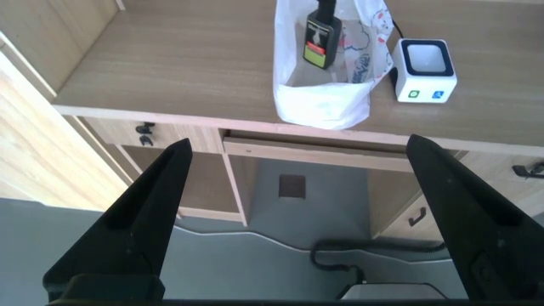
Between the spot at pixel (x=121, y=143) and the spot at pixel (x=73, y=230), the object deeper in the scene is the spot at pixel (x=73, y=230).
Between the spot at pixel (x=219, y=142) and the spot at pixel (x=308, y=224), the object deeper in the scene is the spot at pixel (x=308, y=224).
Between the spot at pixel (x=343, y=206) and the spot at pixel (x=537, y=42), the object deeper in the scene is the spot at pixel (x=343, y=206).
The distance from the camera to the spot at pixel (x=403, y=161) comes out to 583 mm.
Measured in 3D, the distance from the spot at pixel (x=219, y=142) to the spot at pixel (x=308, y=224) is 667 mm.
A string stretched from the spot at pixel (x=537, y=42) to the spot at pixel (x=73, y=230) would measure 1582 mm.
